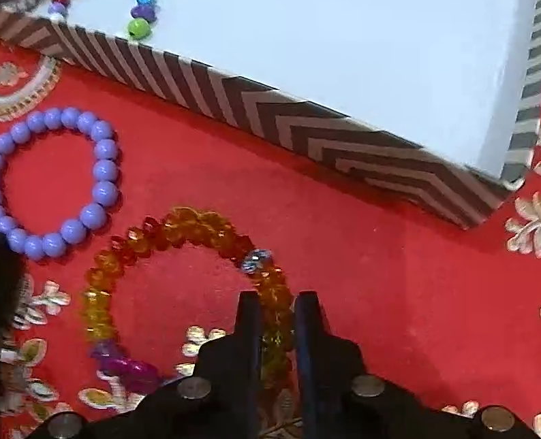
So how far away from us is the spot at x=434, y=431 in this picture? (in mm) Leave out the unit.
66
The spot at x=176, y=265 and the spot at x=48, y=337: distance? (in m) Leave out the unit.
0.056
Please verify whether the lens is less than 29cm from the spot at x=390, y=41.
Yes
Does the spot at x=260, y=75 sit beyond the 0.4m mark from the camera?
No
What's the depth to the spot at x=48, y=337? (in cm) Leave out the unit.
13.3
